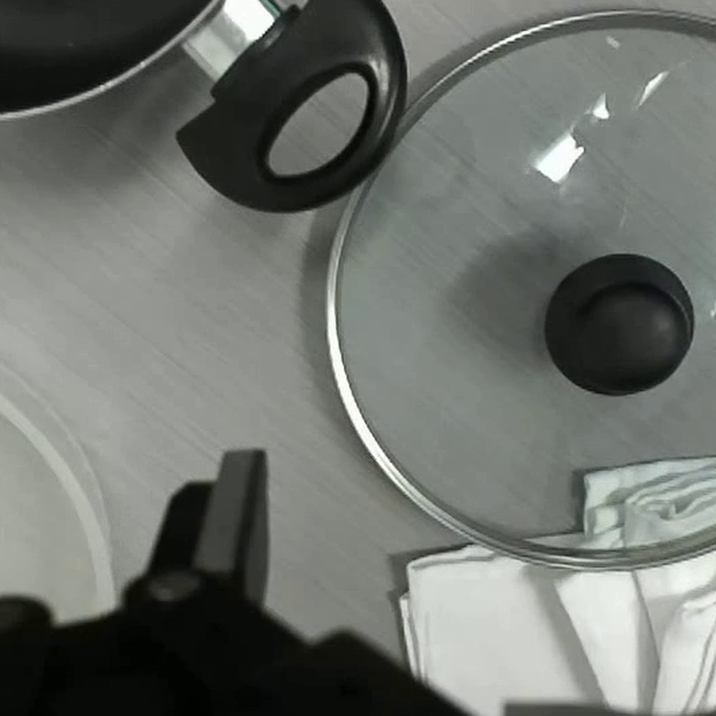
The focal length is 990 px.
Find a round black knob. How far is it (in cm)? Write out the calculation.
Position in the image: (619, 318)
Endpoints: (545, 324), (692, 324)
Apparent size = 692 - 545 = 147 px
Actual size ≈ 5.7 cm
Depth = focal length * actual size / apparent size = 990 * 5.7 / 147 = 38.4 cm
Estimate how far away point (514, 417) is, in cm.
47.2
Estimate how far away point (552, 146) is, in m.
0.43
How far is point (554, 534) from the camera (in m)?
0.49
